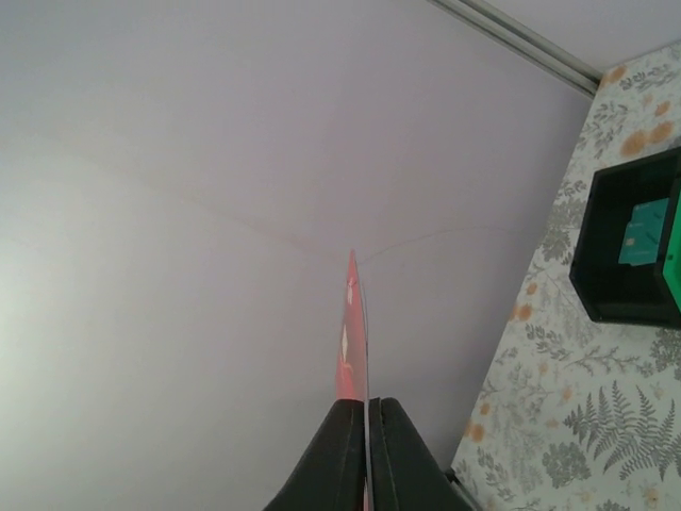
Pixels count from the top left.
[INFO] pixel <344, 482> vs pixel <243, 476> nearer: pixel <344, 482>
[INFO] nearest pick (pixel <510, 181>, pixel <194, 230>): pixel <194, 230>
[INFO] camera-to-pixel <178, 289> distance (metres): 0.66
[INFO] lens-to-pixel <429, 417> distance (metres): 0.77
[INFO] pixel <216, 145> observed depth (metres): 0.65
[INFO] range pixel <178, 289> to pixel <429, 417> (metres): 0.46
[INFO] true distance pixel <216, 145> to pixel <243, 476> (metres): 0.50
